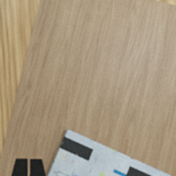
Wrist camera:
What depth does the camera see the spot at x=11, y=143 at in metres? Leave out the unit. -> 0.402
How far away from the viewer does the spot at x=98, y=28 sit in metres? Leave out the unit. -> 0.442
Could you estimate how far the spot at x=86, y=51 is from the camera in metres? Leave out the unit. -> 0.436
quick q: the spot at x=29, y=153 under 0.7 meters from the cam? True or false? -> True.
